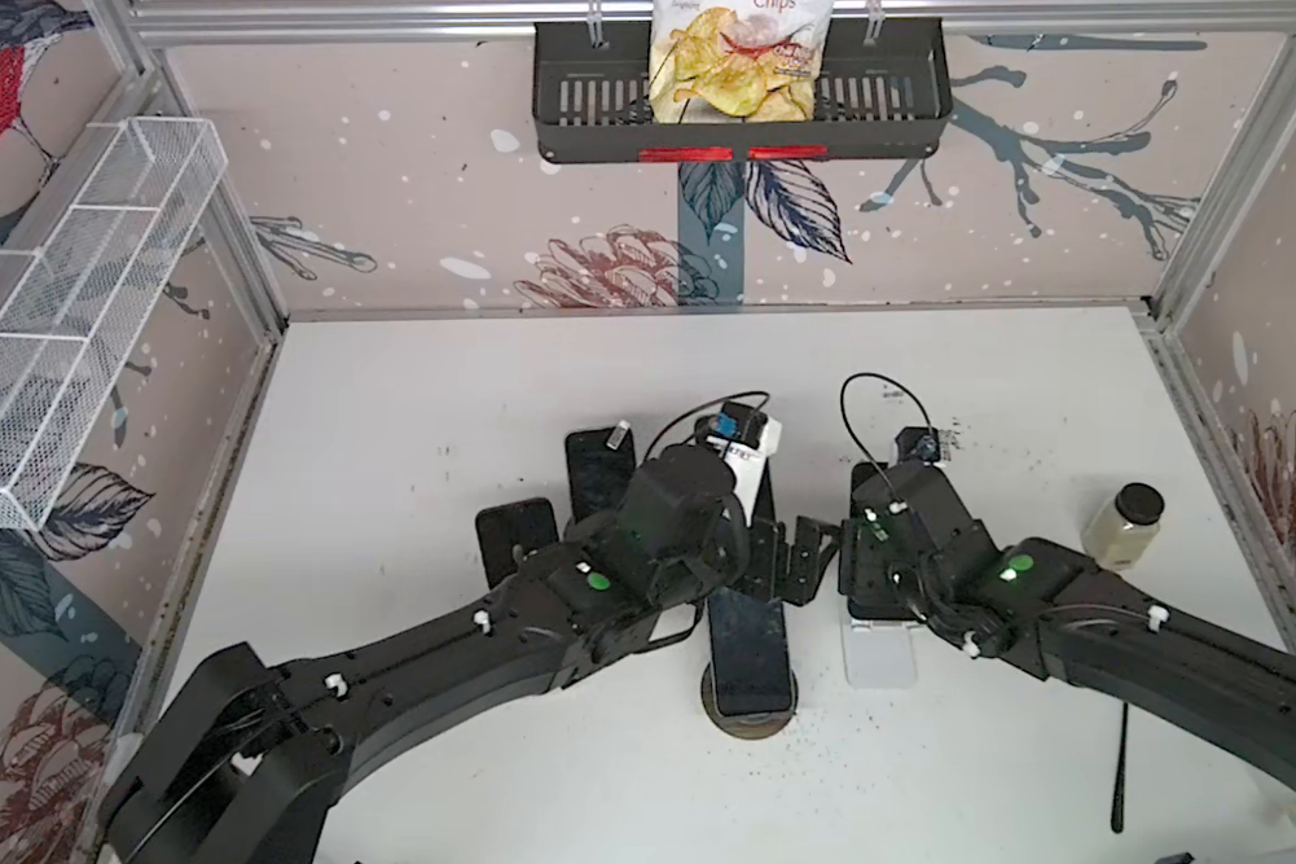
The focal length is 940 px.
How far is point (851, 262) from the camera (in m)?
1.236
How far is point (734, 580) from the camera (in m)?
0.721
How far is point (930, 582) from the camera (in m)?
0.671
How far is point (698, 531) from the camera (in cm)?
63.7
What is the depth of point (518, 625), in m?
0.563
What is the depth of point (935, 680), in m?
0.913
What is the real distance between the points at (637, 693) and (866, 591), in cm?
26.1
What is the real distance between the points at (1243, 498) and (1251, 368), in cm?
15.3
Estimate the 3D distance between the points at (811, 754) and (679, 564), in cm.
31.5
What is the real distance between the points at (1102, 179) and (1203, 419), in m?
0.328
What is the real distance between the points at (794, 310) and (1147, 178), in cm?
45.4
